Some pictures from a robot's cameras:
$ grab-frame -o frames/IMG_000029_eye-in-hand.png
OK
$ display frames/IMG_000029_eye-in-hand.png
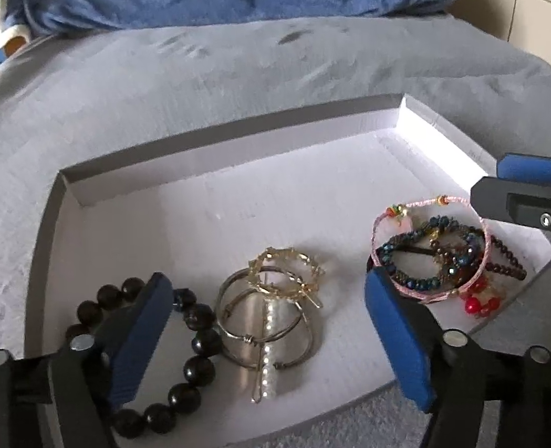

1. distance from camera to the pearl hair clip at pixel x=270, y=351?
14.5 centimeters.
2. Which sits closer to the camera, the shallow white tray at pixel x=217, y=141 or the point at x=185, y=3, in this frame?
The shallow white tray at pixel x=217, y=141.
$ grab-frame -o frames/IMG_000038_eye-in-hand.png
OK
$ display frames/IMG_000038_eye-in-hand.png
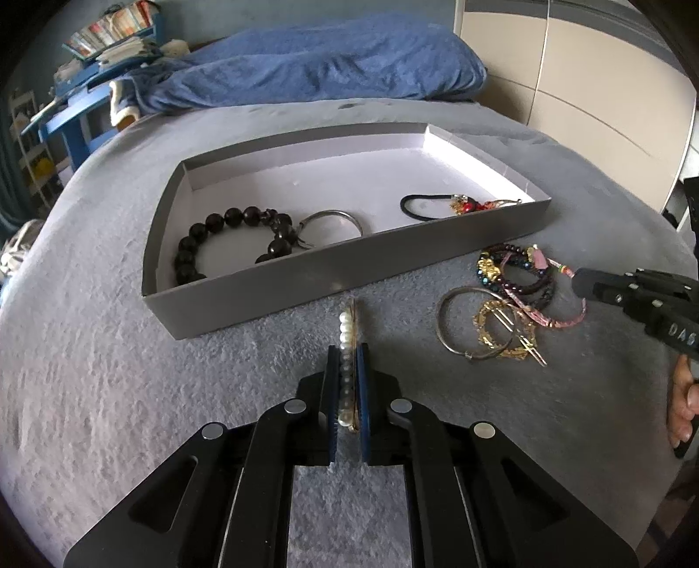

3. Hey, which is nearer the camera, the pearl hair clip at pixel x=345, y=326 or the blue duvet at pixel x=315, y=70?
The pearl hair clip.
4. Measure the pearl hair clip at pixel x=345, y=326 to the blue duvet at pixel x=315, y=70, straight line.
91.7 centimeters.
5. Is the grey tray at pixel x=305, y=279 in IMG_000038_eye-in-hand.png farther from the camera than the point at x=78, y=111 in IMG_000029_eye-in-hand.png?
No.
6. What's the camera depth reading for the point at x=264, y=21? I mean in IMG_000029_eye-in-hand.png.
67.5 centimeters.
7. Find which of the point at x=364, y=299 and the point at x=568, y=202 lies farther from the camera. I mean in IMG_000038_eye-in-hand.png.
The point at x=568, y=202.
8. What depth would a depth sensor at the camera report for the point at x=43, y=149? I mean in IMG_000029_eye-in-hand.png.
27.5 centimeters.
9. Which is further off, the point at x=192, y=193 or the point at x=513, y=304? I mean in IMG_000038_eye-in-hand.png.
The point at x=192, y=193.
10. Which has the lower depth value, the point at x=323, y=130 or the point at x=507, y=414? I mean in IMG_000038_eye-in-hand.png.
The point at x=507, y=414.
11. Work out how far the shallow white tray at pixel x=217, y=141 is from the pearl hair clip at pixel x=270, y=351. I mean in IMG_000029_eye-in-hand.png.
14.7 centimeters.
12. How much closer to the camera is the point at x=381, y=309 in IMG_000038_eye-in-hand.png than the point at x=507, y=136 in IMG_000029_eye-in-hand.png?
14.4 centimeters.
